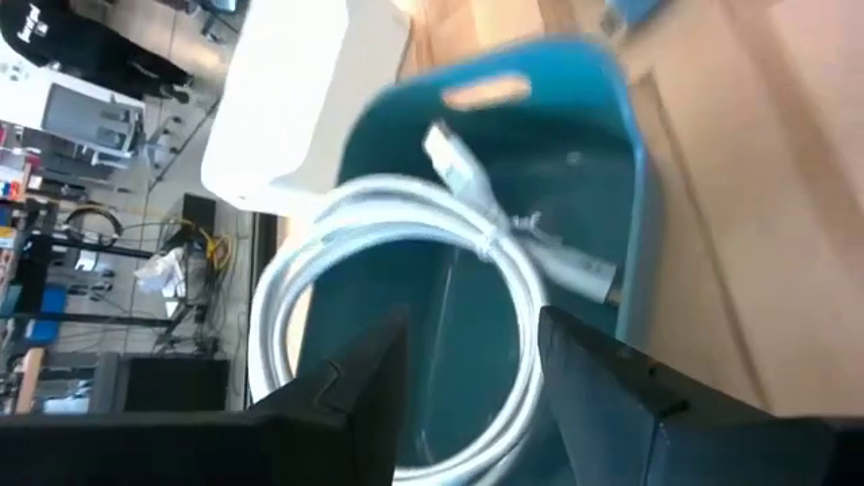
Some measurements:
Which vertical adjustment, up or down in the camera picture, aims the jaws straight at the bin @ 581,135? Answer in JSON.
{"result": "up"}
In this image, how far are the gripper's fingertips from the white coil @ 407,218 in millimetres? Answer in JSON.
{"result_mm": 89}
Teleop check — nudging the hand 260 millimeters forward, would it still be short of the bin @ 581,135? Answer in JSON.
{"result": false}
